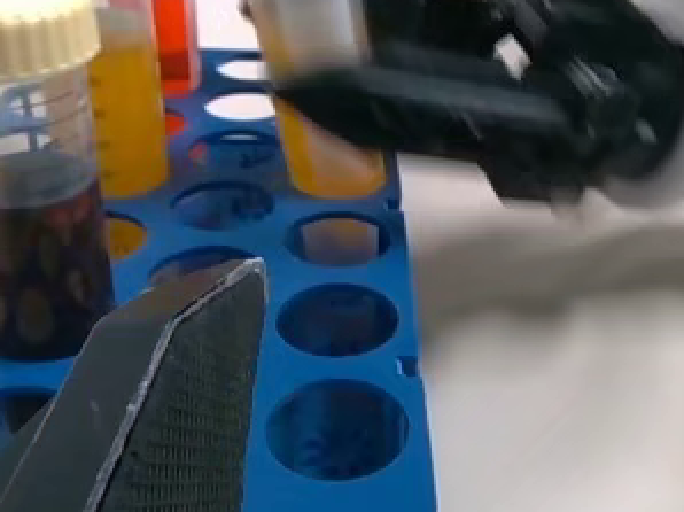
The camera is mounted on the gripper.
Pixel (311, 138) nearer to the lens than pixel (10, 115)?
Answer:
No.
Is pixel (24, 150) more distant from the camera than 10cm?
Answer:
Yes.
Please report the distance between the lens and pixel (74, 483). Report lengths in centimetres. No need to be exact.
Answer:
7
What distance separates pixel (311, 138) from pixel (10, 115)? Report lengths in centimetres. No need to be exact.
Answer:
9
